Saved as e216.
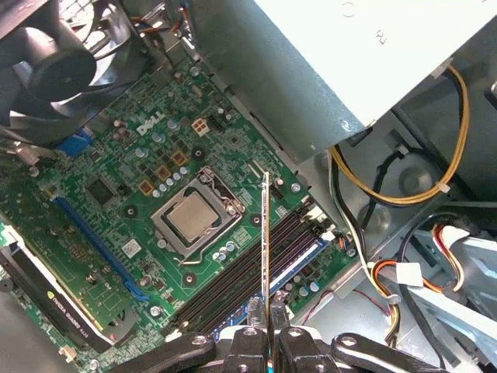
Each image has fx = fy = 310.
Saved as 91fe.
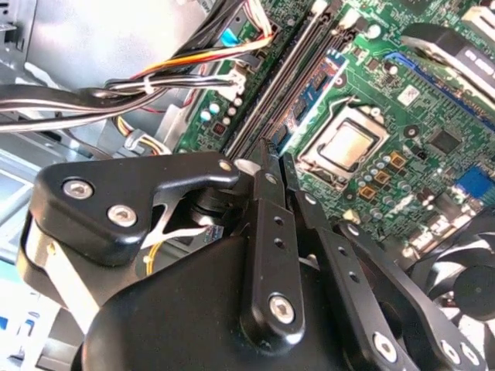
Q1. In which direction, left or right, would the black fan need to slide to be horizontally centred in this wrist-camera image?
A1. Left

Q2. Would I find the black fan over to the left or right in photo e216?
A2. Left

